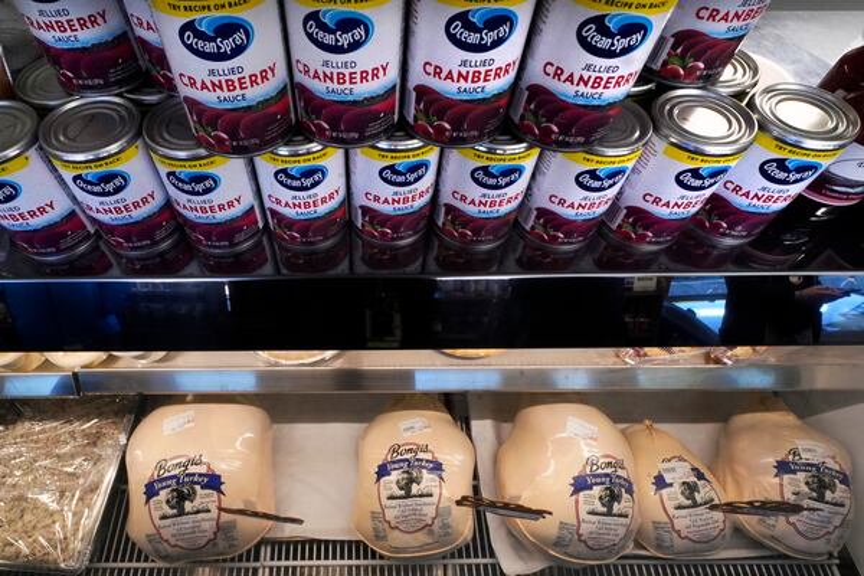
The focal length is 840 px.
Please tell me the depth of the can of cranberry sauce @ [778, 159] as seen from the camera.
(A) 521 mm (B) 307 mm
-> (A) 521 mm
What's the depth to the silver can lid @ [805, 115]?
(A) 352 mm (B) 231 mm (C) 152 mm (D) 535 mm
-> (D) 535 mm
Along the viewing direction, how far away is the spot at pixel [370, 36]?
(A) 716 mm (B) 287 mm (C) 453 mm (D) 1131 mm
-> (C) 453 mm
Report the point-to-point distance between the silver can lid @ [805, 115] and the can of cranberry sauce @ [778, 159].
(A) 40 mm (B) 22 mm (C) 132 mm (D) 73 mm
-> (A) 40 mm
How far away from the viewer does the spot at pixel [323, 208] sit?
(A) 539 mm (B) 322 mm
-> (A) 539 mm
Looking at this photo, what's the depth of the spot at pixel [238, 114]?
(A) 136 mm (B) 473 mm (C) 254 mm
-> (B) 473 mm
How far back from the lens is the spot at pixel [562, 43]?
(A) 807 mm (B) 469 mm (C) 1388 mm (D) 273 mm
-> (B) 469 mm
